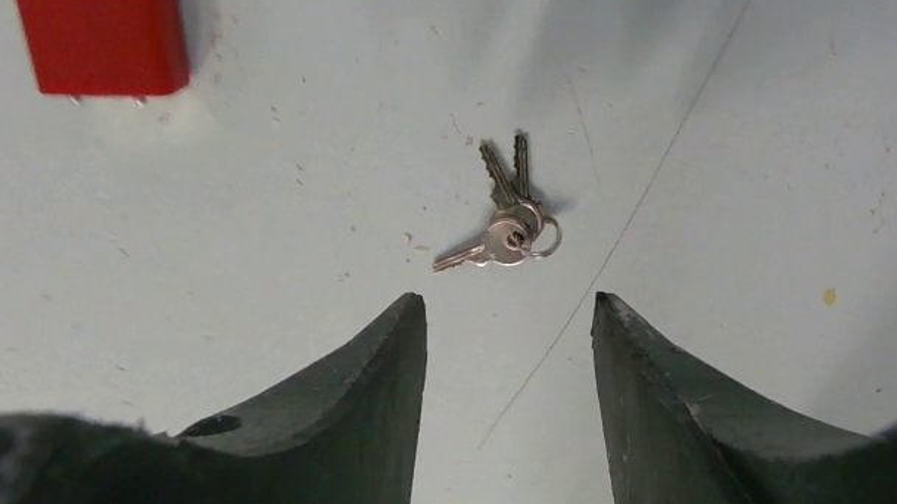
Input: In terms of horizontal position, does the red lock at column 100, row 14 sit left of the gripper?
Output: Yep.
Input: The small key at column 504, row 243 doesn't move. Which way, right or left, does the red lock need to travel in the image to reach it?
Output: Right.
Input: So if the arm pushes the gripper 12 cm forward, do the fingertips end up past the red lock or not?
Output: Yep.
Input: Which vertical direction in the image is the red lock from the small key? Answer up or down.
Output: Up.
